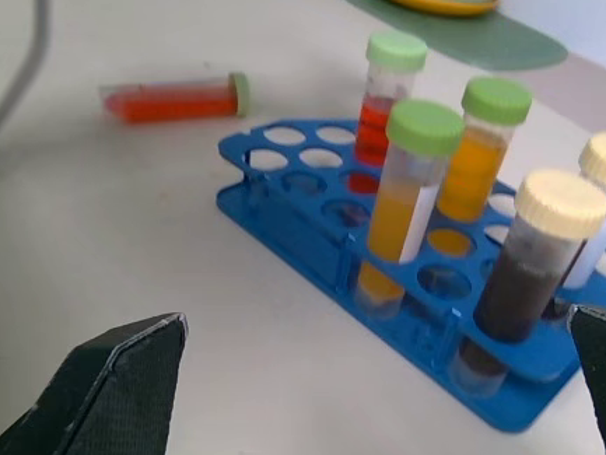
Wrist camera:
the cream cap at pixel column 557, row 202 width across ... 3.3 centimetres
